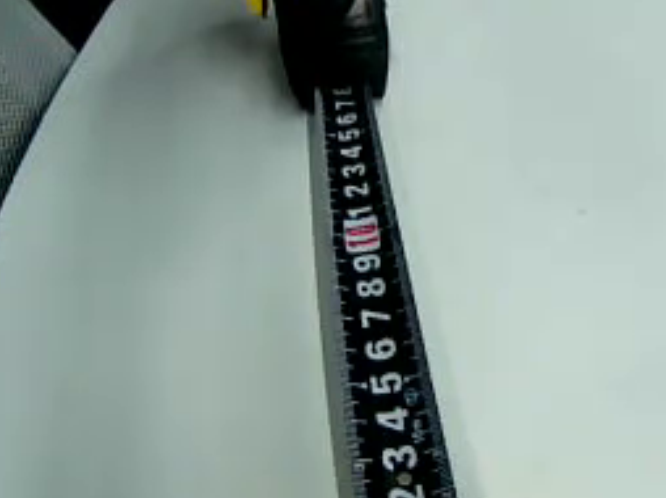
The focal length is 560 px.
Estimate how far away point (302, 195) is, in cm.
19.7
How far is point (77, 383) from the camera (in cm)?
15.3
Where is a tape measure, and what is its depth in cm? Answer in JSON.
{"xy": [386, 418], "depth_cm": 12.9}
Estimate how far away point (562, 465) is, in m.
0.133
